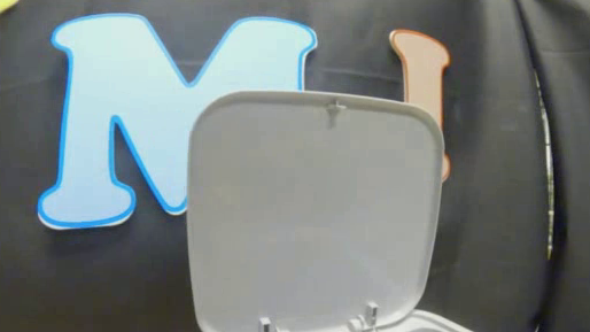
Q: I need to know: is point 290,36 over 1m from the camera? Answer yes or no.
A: No
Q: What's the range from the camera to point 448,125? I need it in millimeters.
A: Roughly 695mm
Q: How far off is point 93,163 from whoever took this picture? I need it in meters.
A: Roughly 0.433m
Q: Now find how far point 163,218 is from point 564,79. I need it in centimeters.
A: Roughly 107.4cm
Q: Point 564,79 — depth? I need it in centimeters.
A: Roughly 82.1cm
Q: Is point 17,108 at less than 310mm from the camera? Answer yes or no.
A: No
